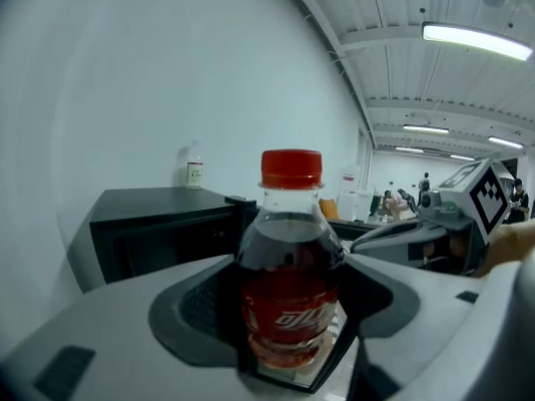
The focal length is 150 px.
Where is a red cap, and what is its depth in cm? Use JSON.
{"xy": [289, 168], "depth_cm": 8.8}
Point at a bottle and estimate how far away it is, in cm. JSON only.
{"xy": [292, 255], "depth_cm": 8.3}
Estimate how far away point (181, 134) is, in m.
0.542
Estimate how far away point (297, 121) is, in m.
1.228
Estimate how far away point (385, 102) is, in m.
2.734
